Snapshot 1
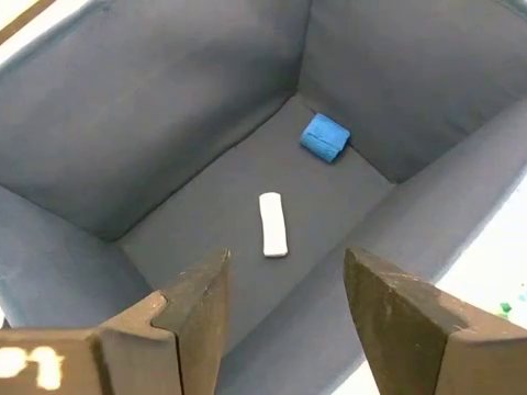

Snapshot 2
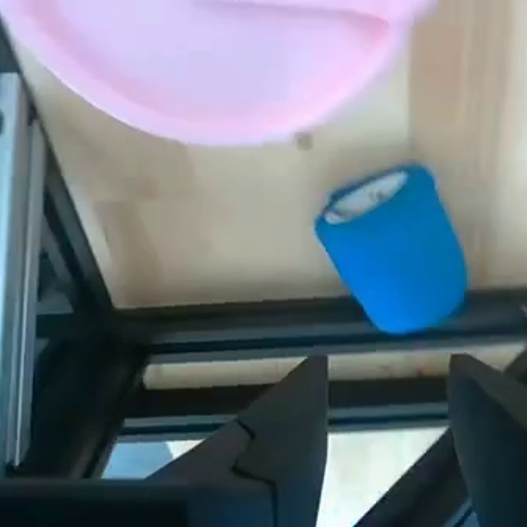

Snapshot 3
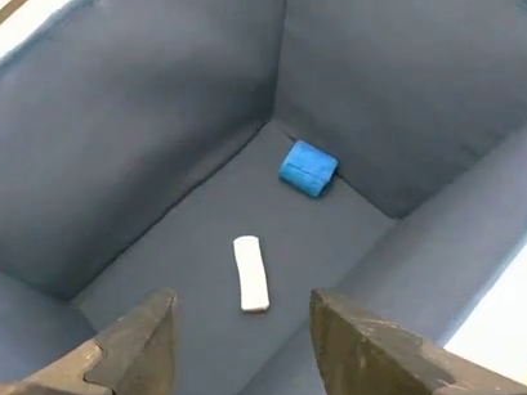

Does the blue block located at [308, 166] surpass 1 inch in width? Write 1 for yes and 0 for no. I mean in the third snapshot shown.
1
